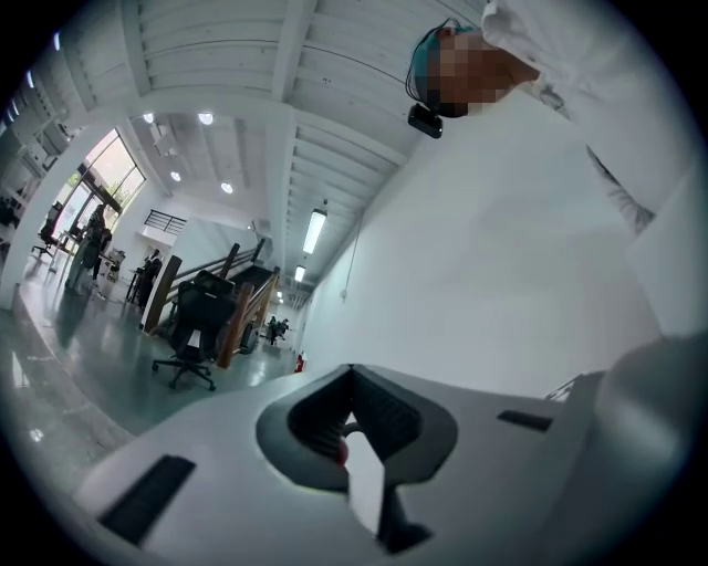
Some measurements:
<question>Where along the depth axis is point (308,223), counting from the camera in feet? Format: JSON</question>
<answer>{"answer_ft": 8.9}</answer>
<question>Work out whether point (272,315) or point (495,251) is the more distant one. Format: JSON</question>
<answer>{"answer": "point (272,315)"}</answer>
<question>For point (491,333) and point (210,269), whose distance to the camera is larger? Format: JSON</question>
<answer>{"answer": "point (210,269)"}</answer>
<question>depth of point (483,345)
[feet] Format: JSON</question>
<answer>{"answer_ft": 1.3}</answer>
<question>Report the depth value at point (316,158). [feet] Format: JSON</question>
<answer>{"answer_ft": 5.2}</answer>
